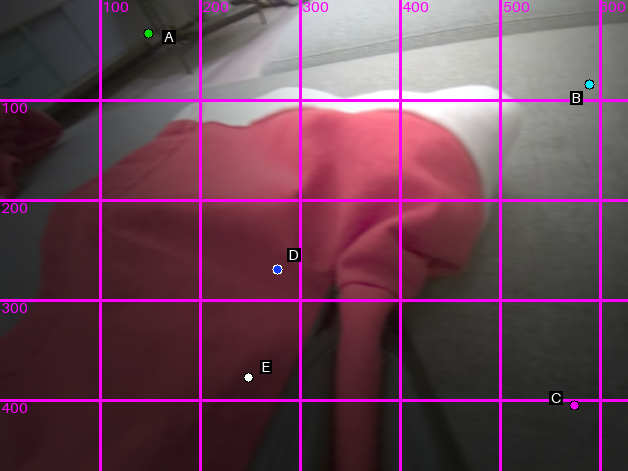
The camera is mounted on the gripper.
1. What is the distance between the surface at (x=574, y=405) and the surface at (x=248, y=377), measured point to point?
Close to 78 mm.
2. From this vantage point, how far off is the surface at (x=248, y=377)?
It's 78 mm away.
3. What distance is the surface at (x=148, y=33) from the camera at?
2357 mm.
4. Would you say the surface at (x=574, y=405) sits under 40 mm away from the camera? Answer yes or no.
No
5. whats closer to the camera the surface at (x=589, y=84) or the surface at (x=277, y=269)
I'd say the surface at (x=277, y=269).
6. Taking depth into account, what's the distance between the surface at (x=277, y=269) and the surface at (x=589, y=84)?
My estimate is 171 mm.
